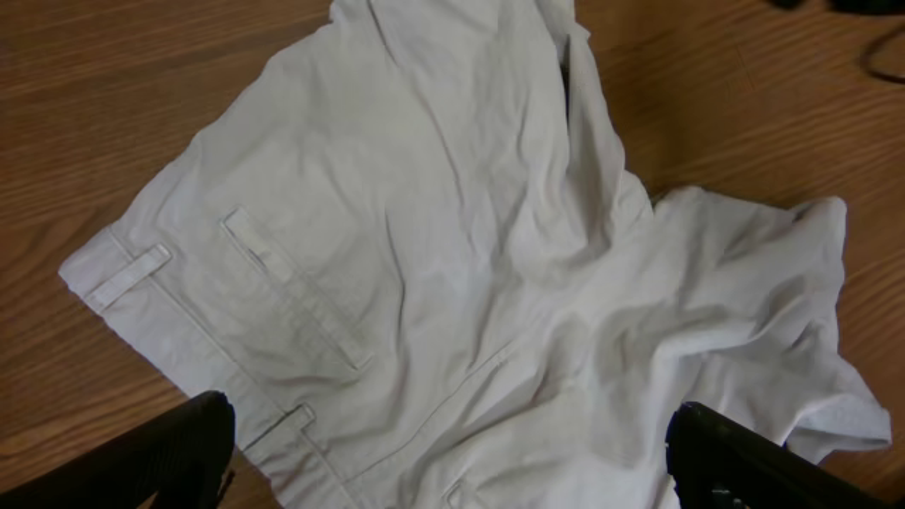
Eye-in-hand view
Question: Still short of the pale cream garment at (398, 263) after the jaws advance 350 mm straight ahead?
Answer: no

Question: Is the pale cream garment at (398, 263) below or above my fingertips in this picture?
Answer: above

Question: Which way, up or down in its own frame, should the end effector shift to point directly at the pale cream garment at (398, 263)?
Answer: down

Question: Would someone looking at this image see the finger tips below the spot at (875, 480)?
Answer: no

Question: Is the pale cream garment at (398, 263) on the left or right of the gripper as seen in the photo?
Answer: left

